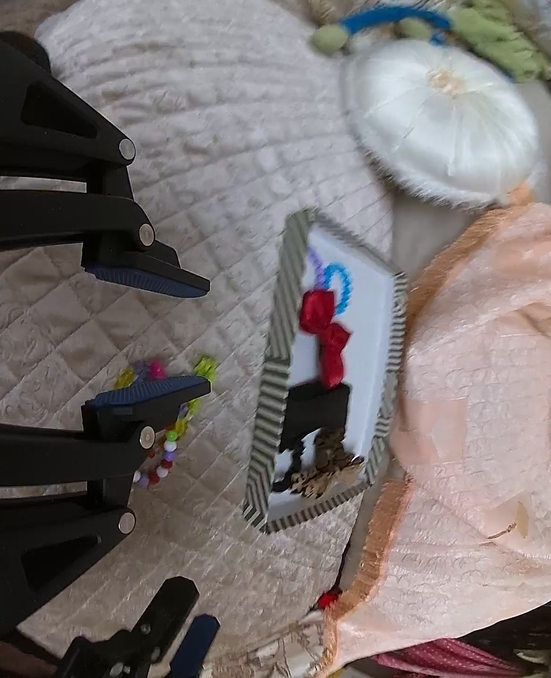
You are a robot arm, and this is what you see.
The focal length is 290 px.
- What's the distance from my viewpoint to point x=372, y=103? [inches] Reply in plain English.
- About 12.4 inches.
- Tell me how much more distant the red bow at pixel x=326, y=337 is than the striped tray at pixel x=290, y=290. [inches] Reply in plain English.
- Roughly 1.6 inches farther from the camera.
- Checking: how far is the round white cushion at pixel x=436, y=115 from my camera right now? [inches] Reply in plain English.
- Somewhere near 11.2 inches.
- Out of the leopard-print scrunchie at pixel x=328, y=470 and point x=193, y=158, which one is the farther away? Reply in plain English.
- Probably the leopard-print scrunchie at pixel x=328, y=470.
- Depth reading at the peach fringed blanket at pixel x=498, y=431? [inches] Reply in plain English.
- The peach fringed blanket at pixel x=498, y=431 sits about 13.3 inches away.
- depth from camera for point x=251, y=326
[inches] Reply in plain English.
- Point x=251, y=326 sits about 10.4 inches away.
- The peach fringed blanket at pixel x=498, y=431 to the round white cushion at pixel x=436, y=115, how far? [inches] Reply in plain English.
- Just about 19.4 inches.
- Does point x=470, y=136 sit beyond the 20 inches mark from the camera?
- No
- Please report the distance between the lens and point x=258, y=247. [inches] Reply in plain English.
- Somewhere near 10.4 inches.
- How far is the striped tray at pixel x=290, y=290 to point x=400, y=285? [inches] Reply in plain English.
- Close to 9.3 inches.
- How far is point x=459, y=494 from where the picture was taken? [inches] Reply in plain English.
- About 13.0 inches.
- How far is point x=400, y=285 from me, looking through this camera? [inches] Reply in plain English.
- Maybe 16.1 inches.
